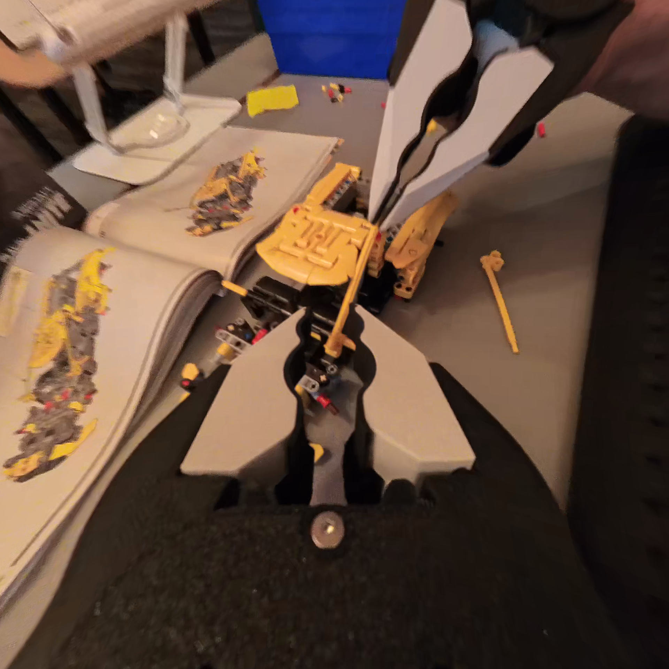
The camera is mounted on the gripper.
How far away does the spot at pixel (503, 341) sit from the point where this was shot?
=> 0.205 m
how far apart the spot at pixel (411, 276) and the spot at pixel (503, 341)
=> 0.083 m
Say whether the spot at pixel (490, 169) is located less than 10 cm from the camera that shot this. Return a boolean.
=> False
